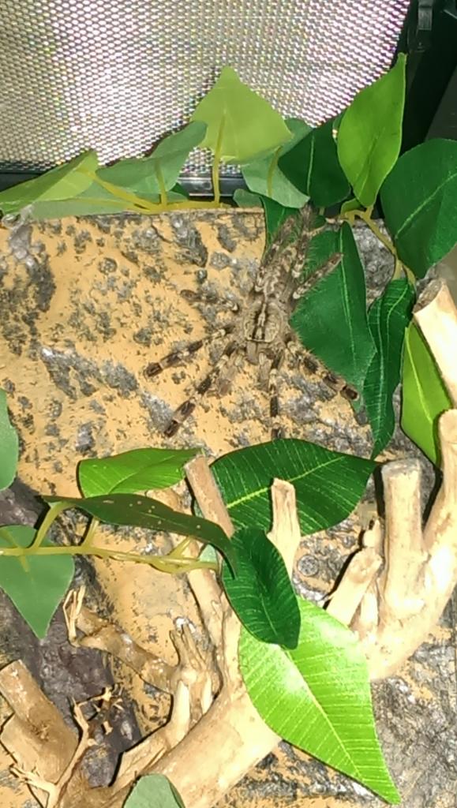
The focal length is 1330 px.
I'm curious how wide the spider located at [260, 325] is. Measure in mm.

118 millimetres

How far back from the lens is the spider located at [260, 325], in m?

0.778 metres

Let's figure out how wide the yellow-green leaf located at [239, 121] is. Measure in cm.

4.8 centimetres

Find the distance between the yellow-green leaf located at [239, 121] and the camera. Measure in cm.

75.3 centimetres

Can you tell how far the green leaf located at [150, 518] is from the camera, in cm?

61.2 centimetres

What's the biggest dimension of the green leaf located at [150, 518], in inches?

3.5 inches

